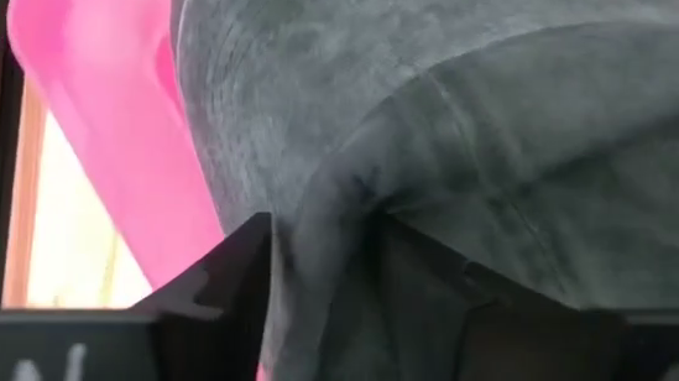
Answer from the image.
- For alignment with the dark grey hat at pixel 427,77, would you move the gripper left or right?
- Measured against the claw, the dark grey hat at pixel 427,77 lies right.
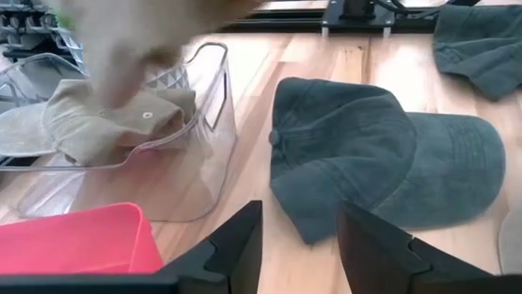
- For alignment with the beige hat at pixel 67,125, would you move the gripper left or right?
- Measured against the claw, the beige hat at pixel 67,125 lies left.
